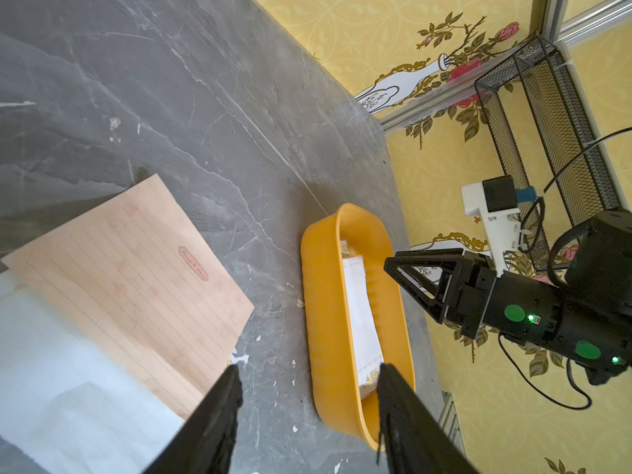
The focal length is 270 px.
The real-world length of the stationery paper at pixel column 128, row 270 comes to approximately 138 mm.
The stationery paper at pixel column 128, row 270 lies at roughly 174 mm from the camera.
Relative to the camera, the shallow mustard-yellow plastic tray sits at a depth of 239 mm.
